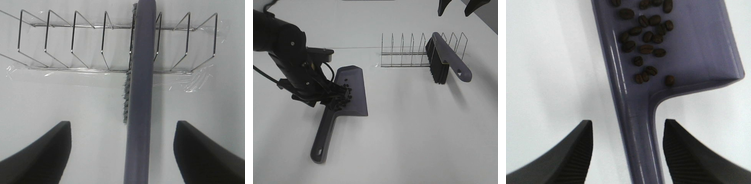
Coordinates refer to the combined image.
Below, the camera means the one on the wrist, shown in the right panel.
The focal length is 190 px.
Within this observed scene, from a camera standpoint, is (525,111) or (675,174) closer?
(675,174)

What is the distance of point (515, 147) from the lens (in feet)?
0.579

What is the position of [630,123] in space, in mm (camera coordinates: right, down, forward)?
(3, 37, 174)

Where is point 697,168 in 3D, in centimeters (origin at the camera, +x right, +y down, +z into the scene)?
(2.6, 3.2, 7.1)

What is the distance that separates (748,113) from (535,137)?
20.1 centimetres

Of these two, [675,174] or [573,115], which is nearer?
[675,174]

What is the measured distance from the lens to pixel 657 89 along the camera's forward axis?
17.2 cm

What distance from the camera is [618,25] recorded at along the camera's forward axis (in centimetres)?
16.1

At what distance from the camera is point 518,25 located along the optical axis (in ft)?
0.519

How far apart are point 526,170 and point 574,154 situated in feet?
0.067

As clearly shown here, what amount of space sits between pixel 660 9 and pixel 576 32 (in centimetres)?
7.4

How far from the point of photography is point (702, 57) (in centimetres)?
17.0

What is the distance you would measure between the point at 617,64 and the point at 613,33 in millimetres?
27

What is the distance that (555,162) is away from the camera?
0.238ft

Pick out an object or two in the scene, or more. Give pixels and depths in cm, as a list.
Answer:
- coffee bean (646, 38): 16.2 cm

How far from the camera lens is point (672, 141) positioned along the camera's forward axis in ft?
0.338

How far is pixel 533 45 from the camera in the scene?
0.162 meters

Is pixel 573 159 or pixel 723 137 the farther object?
pixel 723 137
